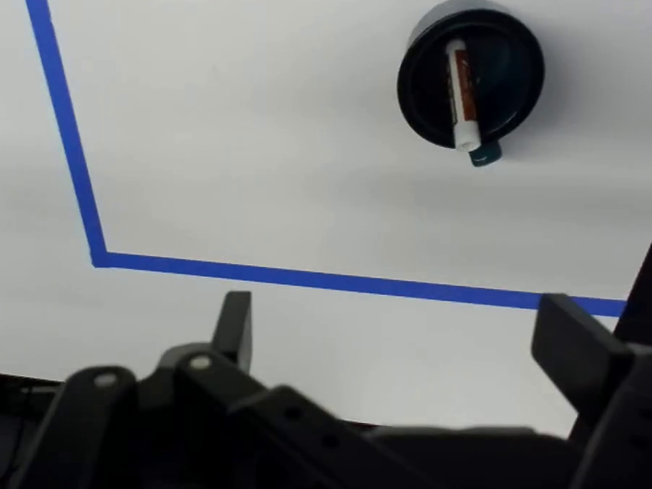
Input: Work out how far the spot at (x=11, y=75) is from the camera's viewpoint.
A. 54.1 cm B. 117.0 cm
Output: A.
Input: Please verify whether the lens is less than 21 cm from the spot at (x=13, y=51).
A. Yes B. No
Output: B.
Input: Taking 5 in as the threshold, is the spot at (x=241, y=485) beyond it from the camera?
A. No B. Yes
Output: A.
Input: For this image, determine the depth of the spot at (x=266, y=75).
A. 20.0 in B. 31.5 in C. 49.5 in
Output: A.
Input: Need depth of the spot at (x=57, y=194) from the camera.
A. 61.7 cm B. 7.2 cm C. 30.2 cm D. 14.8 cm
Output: A.
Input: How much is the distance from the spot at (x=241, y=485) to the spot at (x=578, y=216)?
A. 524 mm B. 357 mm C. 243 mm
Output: A.
